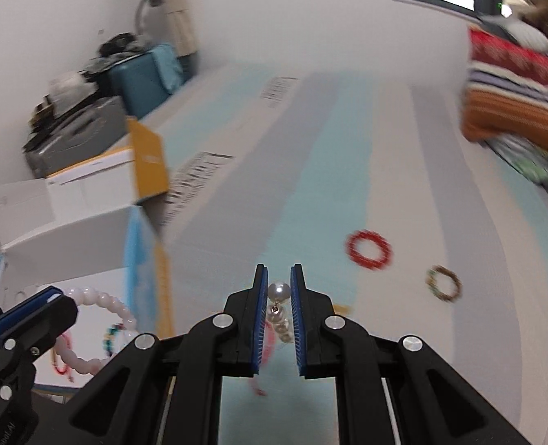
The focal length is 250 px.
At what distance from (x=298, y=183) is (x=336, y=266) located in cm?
21.0

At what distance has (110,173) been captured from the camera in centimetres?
48.0

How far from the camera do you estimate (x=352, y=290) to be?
0.330 metres

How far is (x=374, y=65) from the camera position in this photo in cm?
89.0

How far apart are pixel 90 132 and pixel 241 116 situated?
22.99 inches

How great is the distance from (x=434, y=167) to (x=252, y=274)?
0.511 metres

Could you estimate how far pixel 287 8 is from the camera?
2.674 feet

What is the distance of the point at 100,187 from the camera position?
48.1 centimetres

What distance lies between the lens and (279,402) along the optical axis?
23.6cm

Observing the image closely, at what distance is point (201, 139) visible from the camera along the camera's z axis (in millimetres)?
679

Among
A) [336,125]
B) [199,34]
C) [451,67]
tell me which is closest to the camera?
[336,125]

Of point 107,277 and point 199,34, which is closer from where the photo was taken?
point 107,277

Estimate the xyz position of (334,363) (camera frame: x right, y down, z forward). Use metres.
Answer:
(0.019, 0.045, 0.069)

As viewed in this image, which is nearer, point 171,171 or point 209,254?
point 209,254

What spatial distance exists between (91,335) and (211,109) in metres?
0.791

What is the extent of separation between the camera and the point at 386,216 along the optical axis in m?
0.428

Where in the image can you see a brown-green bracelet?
[444, 282]

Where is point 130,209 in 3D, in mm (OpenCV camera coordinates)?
(-194, -16, 301)
